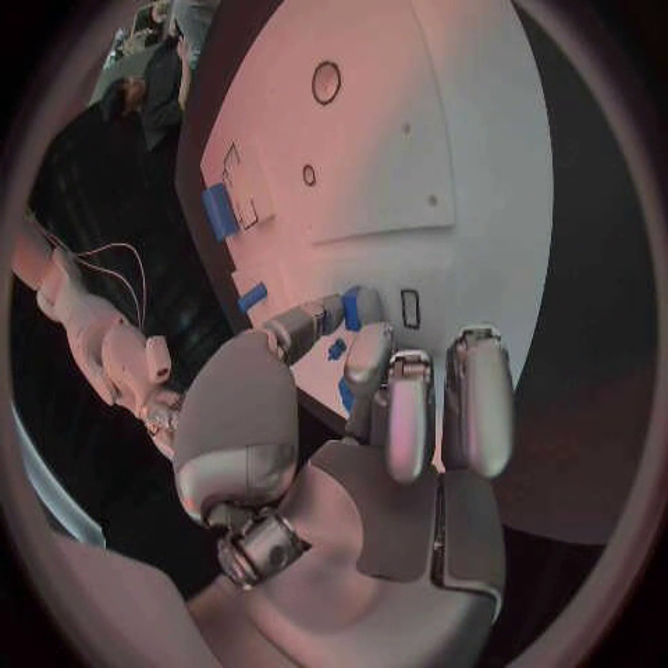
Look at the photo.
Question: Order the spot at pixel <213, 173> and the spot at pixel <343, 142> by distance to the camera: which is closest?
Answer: spot at pixel <343, 142>

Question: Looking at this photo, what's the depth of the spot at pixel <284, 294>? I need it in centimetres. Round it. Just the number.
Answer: 22

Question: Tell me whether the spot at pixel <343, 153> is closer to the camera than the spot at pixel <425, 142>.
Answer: no

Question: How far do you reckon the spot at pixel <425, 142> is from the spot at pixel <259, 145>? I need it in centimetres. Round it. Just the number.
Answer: 14

